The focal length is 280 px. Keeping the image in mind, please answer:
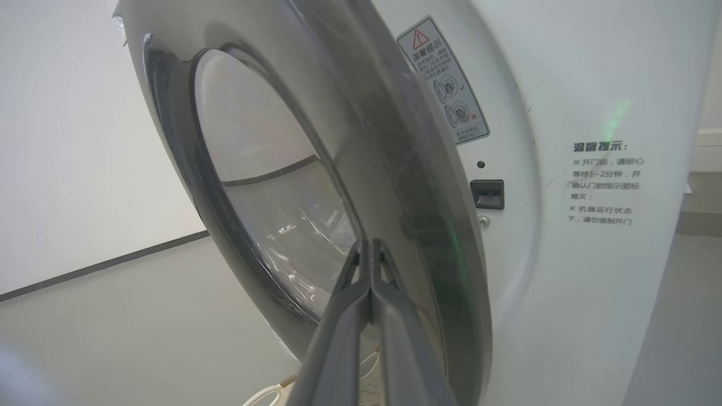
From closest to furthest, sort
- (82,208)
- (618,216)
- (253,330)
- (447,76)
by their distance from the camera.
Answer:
(618,216)
(447,76)
(253,330)
(82,208)

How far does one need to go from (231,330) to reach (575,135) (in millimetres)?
873

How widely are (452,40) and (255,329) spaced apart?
2.623 ft

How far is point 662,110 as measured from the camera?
0.098m

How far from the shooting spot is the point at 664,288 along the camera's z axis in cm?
12.2

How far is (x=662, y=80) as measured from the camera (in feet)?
0.311

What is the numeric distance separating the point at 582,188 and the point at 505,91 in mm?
58

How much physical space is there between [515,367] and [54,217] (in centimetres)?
165.1

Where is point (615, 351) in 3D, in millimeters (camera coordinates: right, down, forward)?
(141, 83, 146)

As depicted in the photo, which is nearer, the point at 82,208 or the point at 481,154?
the point at 481,154

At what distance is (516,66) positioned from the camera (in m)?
0.121

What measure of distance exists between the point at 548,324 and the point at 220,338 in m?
0.815

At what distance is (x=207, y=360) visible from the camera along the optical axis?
679mm

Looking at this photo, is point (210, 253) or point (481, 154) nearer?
point (481, 154)

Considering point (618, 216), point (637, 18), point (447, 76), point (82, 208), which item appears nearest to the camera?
point (637, 18)

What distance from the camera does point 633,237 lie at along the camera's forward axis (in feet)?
0.395

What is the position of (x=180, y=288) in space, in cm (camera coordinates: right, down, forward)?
(-67.6, 31.9, 100.9)

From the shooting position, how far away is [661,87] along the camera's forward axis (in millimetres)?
96

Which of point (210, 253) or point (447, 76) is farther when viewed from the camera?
point (210, 253)

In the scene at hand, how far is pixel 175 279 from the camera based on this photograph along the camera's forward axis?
1.083 metres

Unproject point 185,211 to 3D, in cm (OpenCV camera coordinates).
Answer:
(-85.0, 3.9, 130.7)

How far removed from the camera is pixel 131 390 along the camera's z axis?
2.079 feet

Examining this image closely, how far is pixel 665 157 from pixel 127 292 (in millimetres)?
1507
